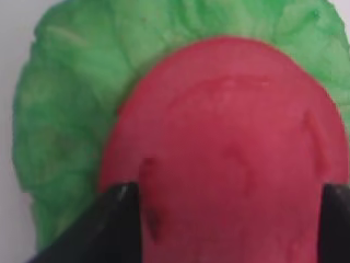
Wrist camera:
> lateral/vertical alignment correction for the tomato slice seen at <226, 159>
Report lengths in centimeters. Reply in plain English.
Adjust 0.1cm left and 0.4cm up.
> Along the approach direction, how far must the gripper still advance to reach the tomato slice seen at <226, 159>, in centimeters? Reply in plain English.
1.3cm in the pointing direction.
